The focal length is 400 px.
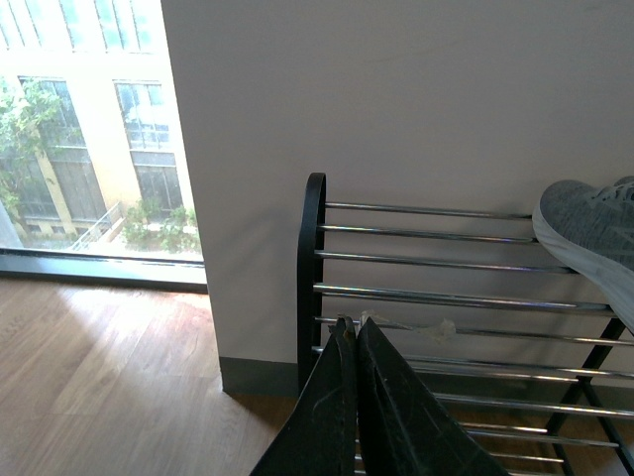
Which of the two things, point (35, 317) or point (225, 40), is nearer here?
point (225, 40)

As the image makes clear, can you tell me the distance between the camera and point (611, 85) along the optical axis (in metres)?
0.447

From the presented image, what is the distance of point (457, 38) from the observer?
0.431 metres

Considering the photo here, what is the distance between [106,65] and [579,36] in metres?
0.886

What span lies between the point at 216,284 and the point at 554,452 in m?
0.659

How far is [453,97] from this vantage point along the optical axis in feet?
1.530

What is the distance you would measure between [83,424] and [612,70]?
1.006m

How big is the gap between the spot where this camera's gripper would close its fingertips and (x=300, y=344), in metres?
0.342

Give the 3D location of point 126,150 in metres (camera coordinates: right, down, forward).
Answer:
(-0.481, -0.235, 0.995)

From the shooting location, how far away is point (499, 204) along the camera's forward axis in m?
0.533

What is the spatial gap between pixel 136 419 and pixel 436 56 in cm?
81.3

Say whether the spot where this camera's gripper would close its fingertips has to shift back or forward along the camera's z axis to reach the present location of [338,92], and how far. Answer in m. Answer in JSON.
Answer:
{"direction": "forward", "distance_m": 0.372}

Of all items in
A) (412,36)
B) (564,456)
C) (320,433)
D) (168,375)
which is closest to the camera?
(320,433)

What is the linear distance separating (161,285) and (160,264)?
0.087 metres

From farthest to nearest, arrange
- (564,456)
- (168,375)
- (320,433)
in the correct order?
1. (168,375)
2. (564,456)
3. (320,433)

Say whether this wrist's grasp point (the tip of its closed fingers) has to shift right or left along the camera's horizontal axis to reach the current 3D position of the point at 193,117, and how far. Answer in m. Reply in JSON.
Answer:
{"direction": "left", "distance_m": 0.166}

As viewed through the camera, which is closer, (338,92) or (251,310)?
(338,92)

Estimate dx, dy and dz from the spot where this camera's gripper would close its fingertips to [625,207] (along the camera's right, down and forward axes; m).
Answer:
(0.270, -0.053, 0.252)

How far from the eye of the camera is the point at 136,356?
0.911m

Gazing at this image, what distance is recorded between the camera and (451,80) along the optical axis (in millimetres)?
456

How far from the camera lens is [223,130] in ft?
1.677

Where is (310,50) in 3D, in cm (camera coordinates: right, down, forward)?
(-0.7, -22.0, 45.0)

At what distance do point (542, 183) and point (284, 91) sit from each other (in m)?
0.352

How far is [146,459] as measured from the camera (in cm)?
70.6

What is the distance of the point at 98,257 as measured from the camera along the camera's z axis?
118.6cm

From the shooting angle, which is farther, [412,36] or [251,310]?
[251,310]

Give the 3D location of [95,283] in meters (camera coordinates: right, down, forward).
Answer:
(-0.632, 0.114, 1.124)
